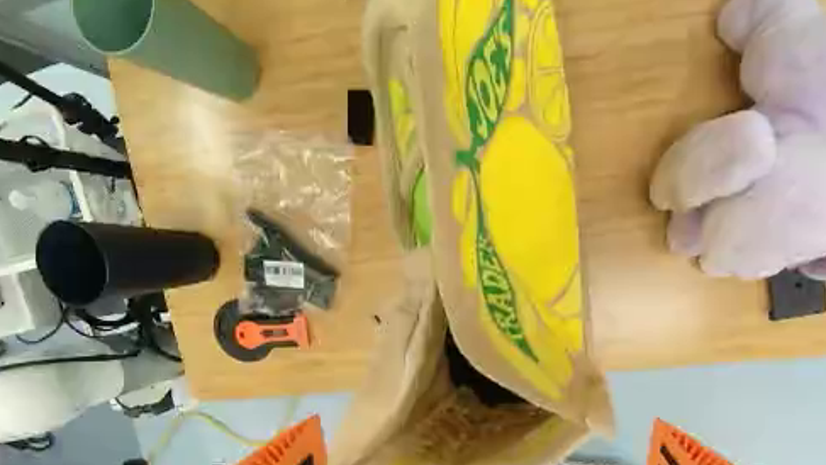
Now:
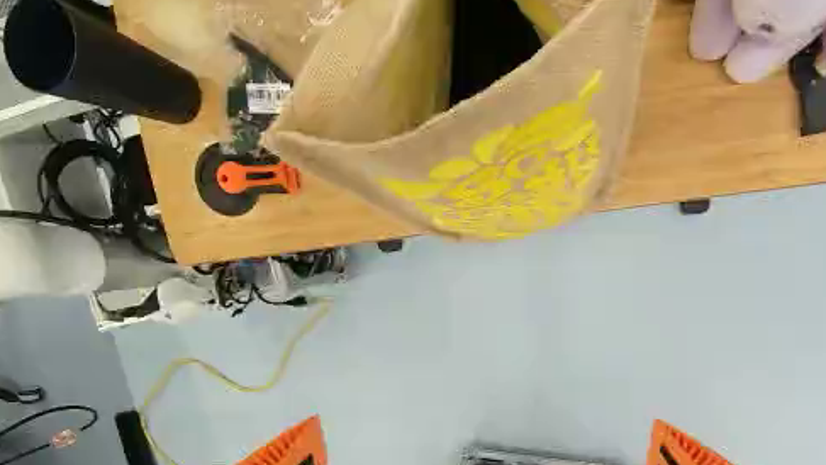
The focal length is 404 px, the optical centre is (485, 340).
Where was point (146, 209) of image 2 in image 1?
[162, 316]
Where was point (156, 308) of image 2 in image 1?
[171, 406]
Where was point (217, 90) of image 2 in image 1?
[235, 253]
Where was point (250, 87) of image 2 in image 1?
[266, 263]
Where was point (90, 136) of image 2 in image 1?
hidden
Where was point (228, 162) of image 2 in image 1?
[245, 321]
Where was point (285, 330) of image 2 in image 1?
hidden
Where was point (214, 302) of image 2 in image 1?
hidden
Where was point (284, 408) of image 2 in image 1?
hidden
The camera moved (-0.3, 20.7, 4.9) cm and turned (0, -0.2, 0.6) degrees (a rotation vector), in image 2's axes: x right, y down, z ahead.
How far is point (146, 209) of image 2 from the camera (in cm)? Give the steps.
In image 1: (162, 316)
Lens distortion: small
Without the rotation = (162, 316) rotated by (0, 0.2, -0.6) degrees = (164, 319)
Parallax in y = 319 - 209 = 110 px
Pixels from centre = 319 - 340 = -21 px
Depth = (focal length * move down - pixels from centre * move ahead) / parallax = (404 * 20.7 - (-21) * 4.9) / 110 = (8362.8 - (-102.9)) / 110 = 8465.7 / 110 = 77.0 cm
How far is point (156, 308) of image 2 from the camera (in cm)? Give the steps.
In image 1: (171, 406)
Lens distortion: small
Without the rotation = (171, 406) rotated by (0, 0.2, -0.6) degrees = (174, 409)
Parallax in y = 409 - 308 = 101 px
Pixels from centre = 409 - 340 = 69 px
Depth = (focal length * move down - pixels from centre * move ahead) / parallax = (404 * 20.7 - 69 * 4.9) / 101 = (8362.8 - 338.1) / 101 = 8024.7 / 101 = 79.5 cm
